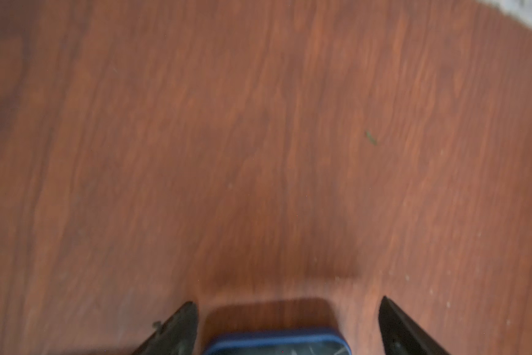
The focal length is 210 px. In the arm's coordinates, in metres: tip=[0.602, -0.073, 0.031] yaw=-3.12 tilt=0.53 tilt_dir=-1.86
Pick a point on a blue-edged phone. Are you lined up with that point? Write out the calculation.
Blue-edged phone: pixel (273, 349)
Spot straight below the gripper: (286, 293)
Gap right in the picture ≈ -0.007 m
Gap up in the picture ≈ -0.020 m
Picture right, in the arm's axes = (cos(yaw), sin(yaw)) = (cos(-3.12), sin(-3.12)) = (-1.000, -0.022)
Picture up, in the arm's axes = (-sin(yaw), cos(yaw)) = (0.022, -1.000)
Move = gap right × picture right + gap up × picture up = -0.007 × (-1.000, -0.022) + (-0.020) × (0.022, -1.000) = (0.007, 0.020) m
Goal = tip + move = (0.602, -0.073) + (0.007, 0.020) = (0.609, -0.053) m
Length of the move = √(0.007² + 0.020²) = 0.021 m
Lined up (within 0.02 m)? 0.021 ≥ 0.02, so no
